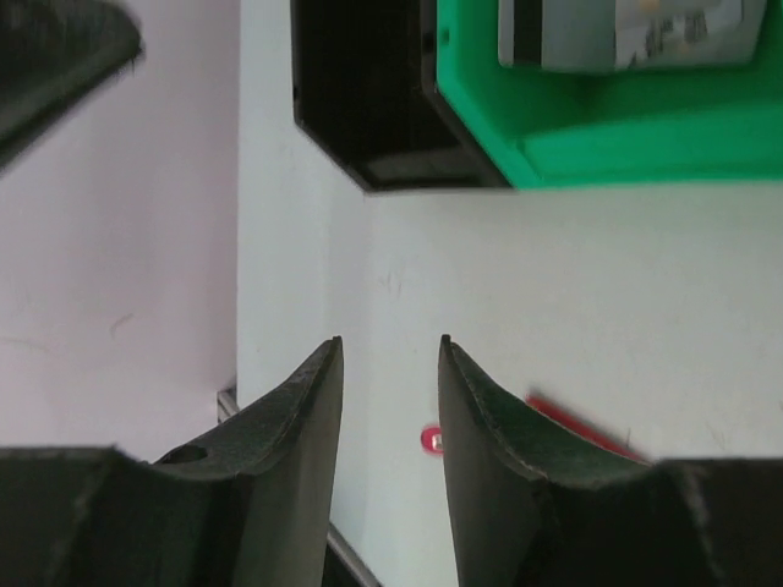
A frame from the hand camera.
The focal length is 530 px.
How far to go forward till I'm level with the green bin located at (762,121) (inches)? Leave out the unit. 1.9
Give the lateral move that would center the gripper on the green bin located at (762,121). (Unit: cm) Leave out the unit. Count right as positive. 10.4
